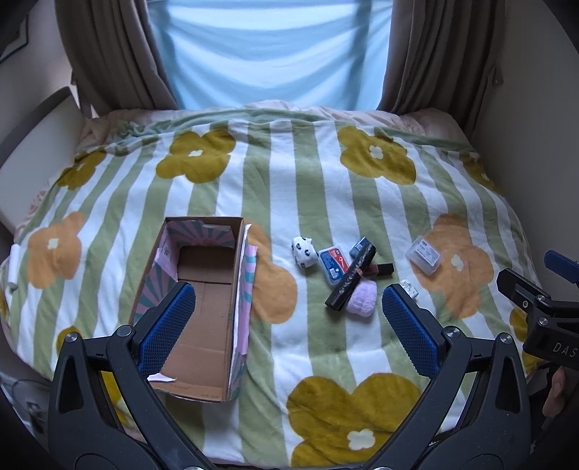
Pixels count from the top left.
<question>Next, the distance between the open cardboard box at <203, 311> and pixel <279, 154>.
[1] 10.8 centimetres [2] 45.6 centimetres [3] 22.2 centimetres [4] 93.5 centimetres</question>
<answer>2</answer>
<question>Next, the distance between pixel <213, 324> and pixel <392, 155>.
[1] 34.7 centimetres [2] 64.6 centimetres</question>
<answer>2</answer>
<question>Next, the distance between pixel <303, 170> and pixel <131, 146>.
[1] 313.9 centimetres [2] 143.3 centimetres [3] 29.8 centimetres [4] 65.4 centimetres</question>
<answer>4</answer>
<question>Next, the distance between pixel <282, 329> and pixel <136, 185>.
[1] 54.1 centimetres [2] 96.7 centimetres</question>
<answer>1</answer>
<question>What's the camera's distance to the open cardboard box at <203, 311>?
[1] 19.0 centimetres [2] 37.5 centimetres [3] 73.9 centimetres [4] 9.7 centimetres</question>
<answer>2</answer>
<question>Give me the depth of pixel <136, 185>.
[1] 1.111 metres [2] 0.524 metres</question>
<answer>2</answer>
